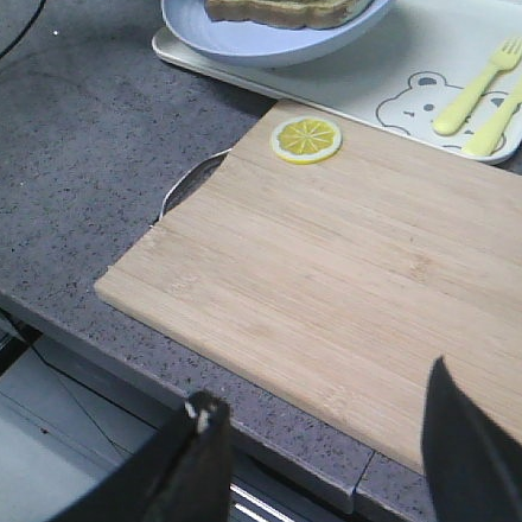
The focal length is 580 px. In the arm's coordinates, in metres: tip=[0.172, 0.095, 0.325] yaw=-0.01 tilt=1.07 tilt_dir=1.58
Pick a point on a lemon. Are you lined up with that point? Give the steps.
Lemon: pixel (305, 140)
Spot straight below the gripper: below the picture
Error right in the picture: about -0.016 m
Error up in the picture: about 0.335 m
Picture right, in the arm's axes = (cos(yaw), sin(yaw)) = (cos(-0.01), sin(-0.01)) = (1.000, -0.010)
Picture up, in the arm's axes = (-sin(yaw), cos(yaw)) = (0.010, 1.000)
Move = error right * picture right + error up * picture up = -0.016 * (1.000, -0.010) + 0.335 * (0.010, 1.000) = (-0.013, 0.335) m
New position = tip + move = (0.172, 0.095) + (-0.013, 0.335) = (0.159, 0.430) m
Distance to move = sqrt((-0.013)^2 + 0.335^2) = 0.335 m
Lined up (within 0.02 m)? 0.335 >= 0.02, so no
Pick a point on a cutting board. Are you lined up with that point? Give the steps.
Cutting board: pixel (326, 278)
Spot straight below the gripper: below the picture
Error right in the picture: about -0.003 m
Error up in the picture: about 0.197 m
Picture right, in the arm's axes = (cos(yaw), sin(yaw)) = (cos(-0.01), sin(-0.01)) = (1.000, -0.010)
Picture up, in the arm's axes = (-sin(yaw), cos(yaw)) = (0.010, 1.000)
Move = error right * picture right + error up * picture up = -0.003 * (1.000, -0.010) + 0.197 * (0.010, 1.000) = (-0.001, 0.197) m
New position = tip + move = (0.172, 0.095) + (-0.001, 0.197) = (0.171, 0.292) m
Distance to move = sqrt((-0.001)^2 + 0.197^2) = 0.197 m
Lined up (within 0.02 m)? 0.197 >= 0.02, so no
